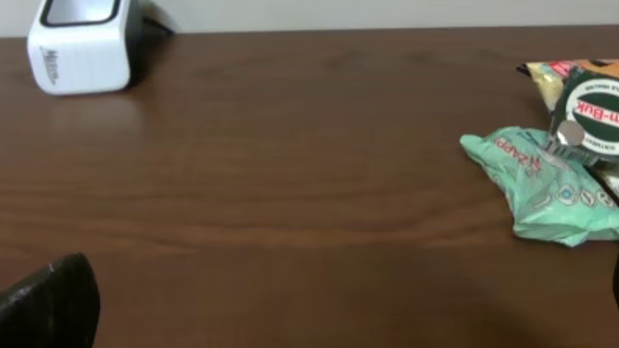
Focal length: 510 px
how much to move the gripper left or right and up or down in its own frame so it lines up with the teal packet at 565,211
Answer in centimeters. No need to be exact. right 13 centimeters, down 12 centimeters
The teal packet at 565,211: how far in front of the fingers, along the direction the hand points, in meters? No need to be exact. 0.18 meters
